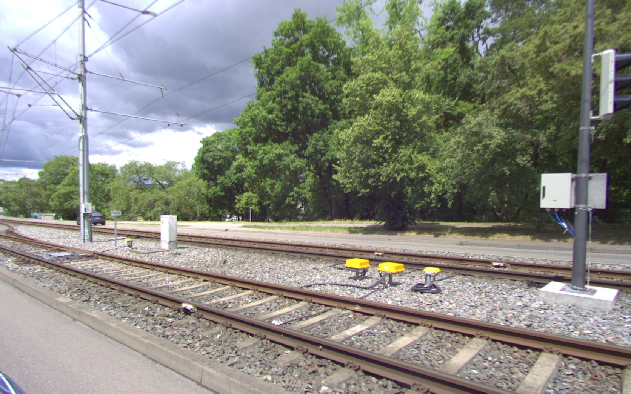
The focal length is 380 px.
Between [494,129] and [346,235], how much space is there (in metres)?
8.64

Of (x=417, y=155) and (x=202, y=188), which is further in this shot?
(x=202, y=188)

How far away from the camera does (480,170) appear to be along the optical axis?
16.4 meters

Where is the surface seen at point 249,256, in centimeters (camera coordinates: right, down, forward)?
(-196, 171, 1112)

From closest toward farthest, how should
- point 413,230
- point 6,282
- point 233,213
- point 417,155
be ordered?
point 6,282, point 417,155, point 413,230, point 233,213

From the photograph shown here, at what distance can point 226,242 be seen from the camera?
53.4 ft

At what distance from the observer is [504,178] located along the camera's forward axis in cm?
1525

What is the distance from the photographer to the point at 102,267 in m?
10.1

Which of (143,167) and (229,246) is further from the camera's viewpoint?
(143,167)

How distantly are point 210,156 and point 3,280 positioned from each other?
5661 centimetres

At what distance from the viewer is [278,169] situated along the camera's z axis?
32.3m

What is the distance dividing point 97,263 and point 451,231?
14830mm

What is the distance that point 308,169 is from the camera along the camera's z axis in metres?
31.3

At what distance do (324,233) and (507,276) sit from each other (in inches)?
558

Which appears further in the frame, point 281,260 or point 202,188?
point 202,188

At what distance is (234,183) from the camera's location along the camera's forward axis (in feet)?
208

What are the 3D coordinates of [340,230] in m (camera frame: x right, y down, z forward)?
(1.48, 1.87, 21.76)

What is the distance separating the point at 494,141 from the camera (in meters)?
13.5

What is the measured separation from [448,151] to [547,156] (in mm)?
4066

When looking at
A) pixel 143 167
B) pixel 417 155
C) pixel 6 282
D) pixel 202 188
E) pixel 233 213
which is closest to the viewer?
pixel 6 282

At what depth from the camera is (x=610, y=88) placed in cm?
509

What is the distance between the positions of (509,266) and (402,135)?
416 inches

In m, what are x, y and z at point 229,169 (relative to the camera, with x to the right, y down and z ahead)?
(-14.91, -4.59, 65.13)
